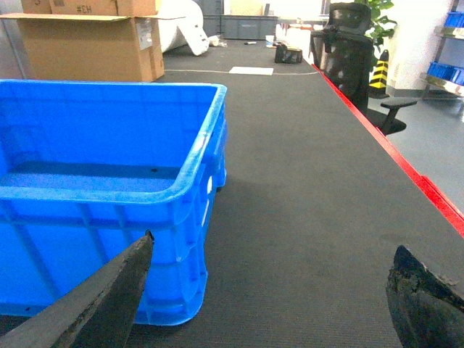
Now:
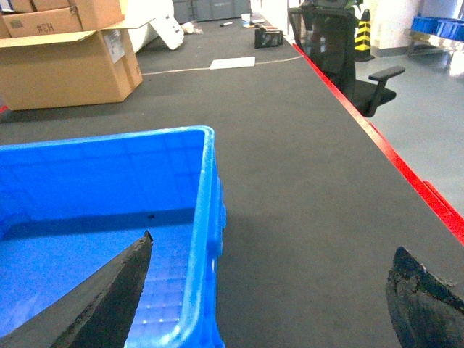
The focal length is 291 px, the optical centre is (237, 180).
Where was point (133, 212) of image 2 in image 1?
[138, 164]
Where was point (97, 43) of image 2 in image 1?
[129, 28]
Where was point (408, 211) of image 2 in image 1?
[403, 196]
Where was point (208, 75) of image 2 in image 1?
[227, 77]
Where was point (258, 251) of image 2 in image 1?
[252, 209]
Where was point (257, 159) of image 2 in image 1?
[263, 143]
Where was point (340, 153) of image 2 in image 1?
[343, 147]
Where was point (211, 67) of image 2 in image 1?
[230, 71]
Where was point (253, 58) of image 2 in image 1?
[271, 69]
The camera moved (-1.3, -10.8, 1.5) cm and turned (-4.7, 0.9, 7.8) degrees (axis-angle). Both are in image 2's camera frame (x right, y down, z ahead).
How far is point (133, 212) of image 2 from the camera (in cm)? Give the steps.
Same point in image 1: (138, 164)
Lens distortion: small
Without the rotation = (138, 164) rotated by (4.7, -0.9, -7.8) degrees = (129, 154)
Parallax in y = 154 − 212 = -58 px
Pixels from centre = 154 − 180 = -26 px
Depth = (focal length × move down − pixels from centre × move ahead) / parallax = (291 × (-10.8) − (-26) × 1.5) / (-58) = (-3142.8 − (-39)) / (-58) = -3103.8 / (-58) = 53.5 cm
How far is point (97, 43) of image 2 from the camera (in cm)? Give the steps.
Same point in image 1: (129, 28)
Lens distortion: small
Without the rotation = (129, 28) rotated by (4.7, -0.9, -7.8) degrees = (96, 13)
Parallax in y = 13 − 43 = -30 px
Pixels from centre = 13 − 180 = -167 px
Depth = (focal length × move down − pixels from centre × move ahead) / parallax = (291 × (-10.8) − (-167) × 1.5) / (-30) = (-3142.8 − (-250.5)) / (-30) = -2892.3 / (-30) = 96.4 cm
